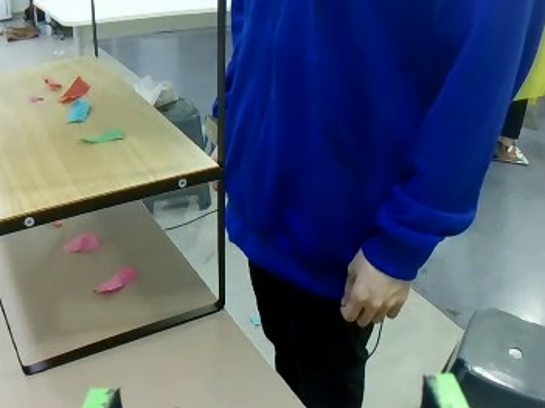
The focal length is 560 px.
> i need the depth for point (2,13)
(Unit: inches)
201.6 inches.
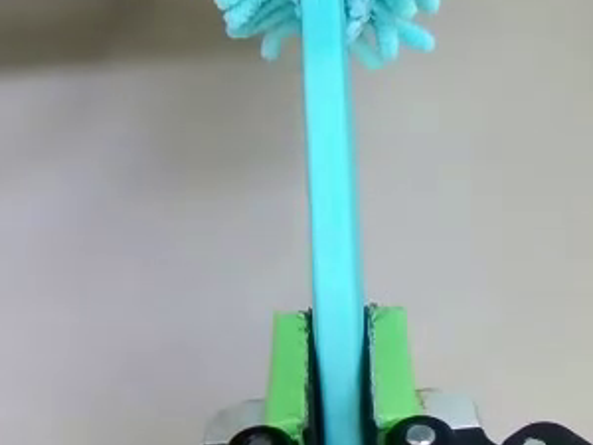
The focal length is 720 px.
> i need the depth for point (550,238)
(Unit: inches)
18.2 inches.
